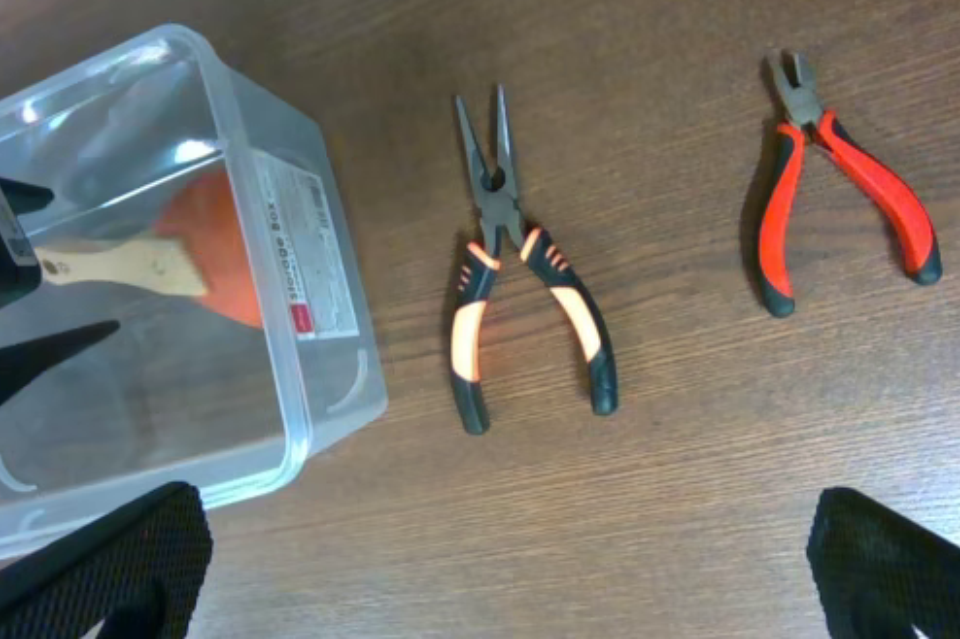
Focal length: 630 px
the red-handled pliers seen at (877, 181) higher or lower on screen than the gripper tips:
higher
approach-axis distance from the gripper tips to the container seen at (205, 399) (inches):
8.8
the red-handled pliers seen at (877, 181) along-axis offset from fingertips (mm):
182
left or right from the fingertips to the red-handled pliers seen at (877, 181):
right
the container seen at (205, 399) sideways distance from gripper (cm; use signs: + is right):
-17.2
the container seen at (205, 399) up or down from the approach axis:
down
